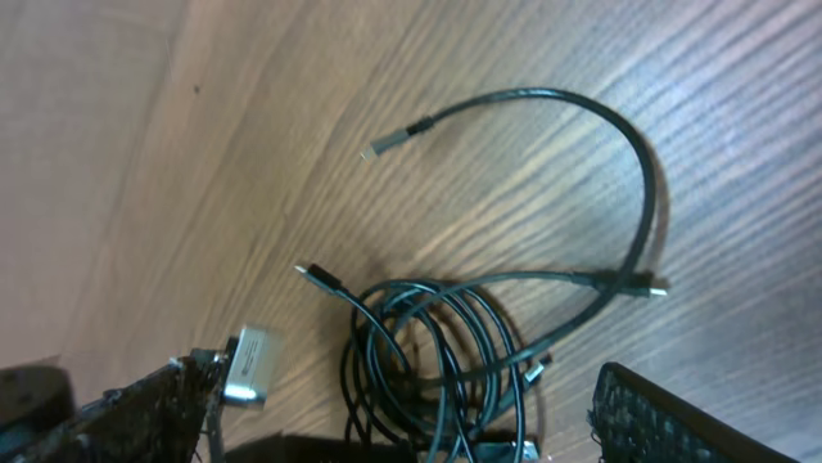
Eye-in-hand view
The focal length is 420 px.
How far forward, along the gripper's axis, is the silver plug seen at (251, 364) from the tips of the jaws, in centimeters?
10.5 cm
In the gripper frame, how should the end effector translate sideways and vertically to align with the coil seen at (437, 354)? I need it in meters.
0.018 m right, 0.108 m down
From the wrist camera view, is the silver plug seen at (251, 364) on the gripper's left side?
yep
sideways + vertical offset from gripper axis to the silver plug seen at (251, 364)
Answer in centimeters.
8.7 cm left, 9.2 cm down
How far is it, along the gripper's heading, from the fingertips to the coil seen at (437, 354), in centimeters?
13.3 cm
